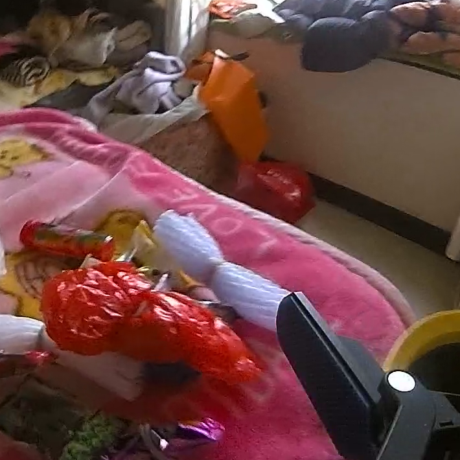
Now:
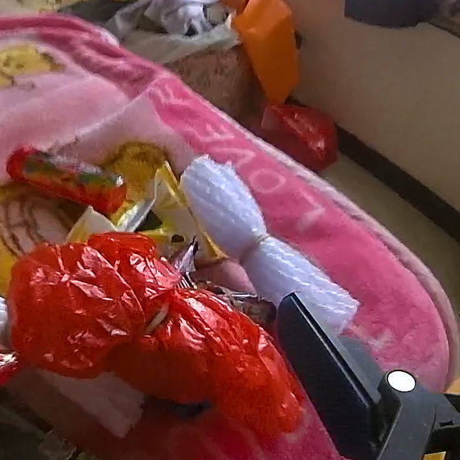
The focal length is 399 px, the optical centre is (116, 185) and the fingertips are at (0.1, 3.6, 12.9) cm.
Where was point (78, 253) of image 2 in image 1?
[84, 272]
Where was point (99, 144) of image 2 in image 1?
[90, 214]
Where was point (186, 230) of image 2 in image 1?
[162, 267]
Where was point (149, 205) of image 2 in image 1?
[132, 252]
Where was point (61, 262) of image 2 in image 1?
[74, 278]
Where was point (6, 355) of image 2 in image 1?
[42, 352]
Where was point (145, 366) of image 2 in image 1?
[136, 339]
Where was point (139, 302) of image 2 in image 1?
[127, 296]
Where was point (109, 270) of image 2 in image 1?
[106, 280]
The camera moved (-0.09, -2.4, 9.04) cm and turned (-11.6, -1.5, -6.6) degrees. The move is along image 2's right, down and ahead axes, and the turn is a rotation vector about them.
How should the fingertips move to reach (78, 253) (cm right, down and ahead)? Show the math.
In image 1: (84, 272)
Lens distortion: small
Corrected for the turn = (84, 272) rotated by (11.6, 1.5, 6.6) degrees = (90, 186)
Shift in y = 186 - 253 = -67 px
Pixels from centre = 186 - 185 = 1 px
Depth = (focal length × move down - pixels from centre × move ahead) / shift = (399 × (-2.4) - 1 × 9.04) / (-67) = (-957.6 - 9.04) / (-67) = -966.64 / (-67) = 14.4 cm
Right of the camera = (x - centre x) × depth / focal length = (78 - 116) × 14.4 / 399 = -1.4 cm
Down from the camera = (y - centre y) × depth / focal length = (253 - 185) × 14.4 / 399 = 2.5 cm
Offset = (right, down, depth) - fingertips = (-1.4, 2.5, 14.4) - (0.1, 3.6, 12.9) = (-1.5, -1.1, 1.5) cm
Would closing now pinch that exact spot? no
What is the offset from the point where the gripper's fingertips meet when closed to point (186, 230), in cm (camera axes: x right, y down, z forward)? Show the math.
In image 1: (162, 267)
Lens distortion: small
Corrected for the turn = (162, 267) rotated by (11.6, 1.5, 6.6) degrees = (167, 191)
Shift in y = 191 - 230 = -39 px
Pixels from centre = 191 - 185 = 6 px
Depth = (focal length × move down - pixels from centre × move ahead) / shift = (399 × (-2.4) - 6 × 9.04) / (-39) = (-957.6 - 54.24) / (-39) = -1011.84 / (-39) = 25.9 cm
Right of the camera = (x - centre x) × depth / focal length = (186 - 116) × 25.9 / 399 = 4.5 cm
Down from the camera = (y - centre y) × depth / focal length = (230 - 185) × 25.9 / 399 = 2.9 cm
Offset = (right, down, depth) - fingertips = (4.5, 2.9, 25.9) - (0.1, 3.6, 12.9) = (4.4, -0.7, 13.0) cm
Would closing now pinch that exact spot? no
